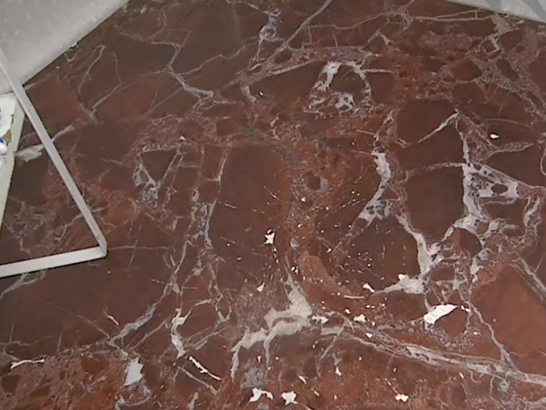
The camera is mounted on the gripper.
<question>Camera-to-surface at column 59, row 179 range (inches)?</question>
<answer>22.5</answer>
<question>If I'm looking through this camera, how far away is the surface at column 269, row 164 (inches)?</question>
<answer>21.7</answer>
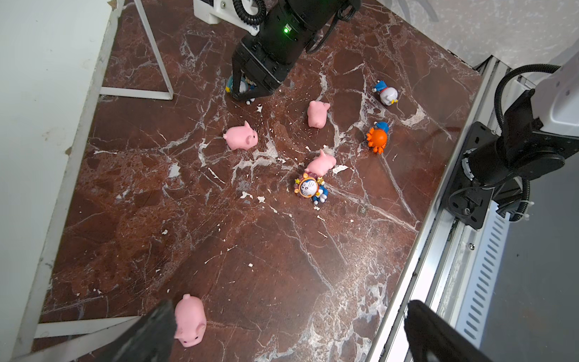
<question>Camera-to-surface at column 539, row 149 range (inches)?</question>
<answer>11.8</answer>
<question>If I'm looking through this camera, how far away is the surface at column 254, row 119 (inches)?</question>
<answer>14.9</answer>
